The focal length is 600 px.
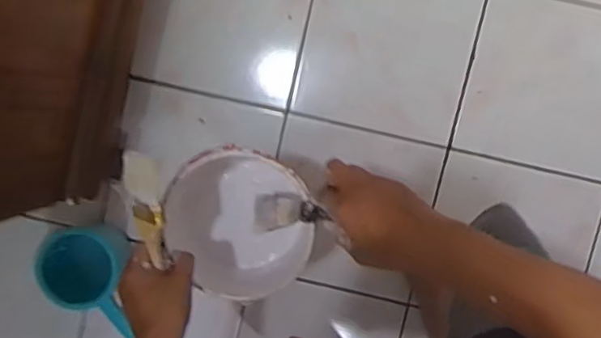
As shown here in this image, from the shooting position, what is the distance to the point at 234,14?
1108 mm

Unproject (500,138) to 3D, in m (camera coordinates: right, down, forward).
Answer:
(0.376, -0.057, 1.126)

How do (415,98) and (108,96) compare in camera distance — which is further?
(415,98)

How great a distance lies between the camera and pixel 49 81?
78.6cm

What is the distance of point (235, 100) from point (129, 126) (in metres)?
0.21

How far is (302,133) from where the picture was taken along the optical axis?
1152mm

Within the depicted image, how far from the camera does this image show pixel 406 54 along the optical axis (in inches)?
44.08

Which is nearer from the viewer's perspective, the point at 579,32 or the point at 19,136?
the point at 19,136

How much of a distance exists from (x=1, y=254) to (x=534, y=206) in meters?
1.20

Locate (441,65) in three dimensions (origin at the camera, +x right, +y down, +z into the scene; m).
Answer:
(0.261, -0.191, 1.110)

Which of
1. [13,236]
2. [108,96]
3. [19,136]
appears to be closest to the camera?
[19,136]

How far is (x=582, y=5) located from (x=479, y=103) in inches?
9.83

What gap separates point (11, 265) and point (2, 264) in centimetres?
2.2

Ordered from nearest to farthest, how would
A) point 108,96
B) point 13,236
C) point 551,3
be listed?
point 108,96
point 551,3
point 13,236

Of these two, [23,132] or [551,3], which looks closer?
[23,132]

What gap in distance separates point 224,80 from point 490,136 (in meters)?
0.51

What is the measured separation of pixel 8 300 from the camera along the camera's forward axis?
4.786ft

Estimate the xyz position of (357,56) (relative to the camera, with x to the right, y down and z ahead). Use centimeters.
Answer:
(10.8, -21.3, 113.2)

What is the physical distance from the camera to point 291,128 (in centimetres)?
114.8

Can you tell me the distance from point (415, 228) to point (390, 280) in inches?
24.12

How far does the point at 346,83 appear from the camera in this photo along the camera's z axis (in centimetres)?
114.1

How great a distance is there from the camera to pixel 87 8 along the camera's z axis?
2.657 feet

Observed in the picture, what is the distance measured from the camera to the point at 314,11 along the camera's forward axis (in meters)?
1.11
